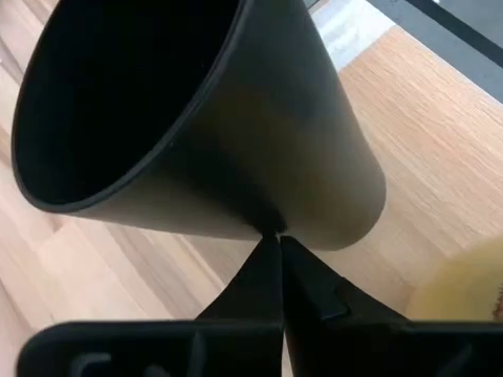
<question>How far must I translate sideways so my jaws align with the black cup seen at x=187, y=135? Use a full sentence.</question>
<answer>Relative to the jaws, the side-to-side position of the black cup seen at x=187, y=135 is 2.2 cm left.</answer>
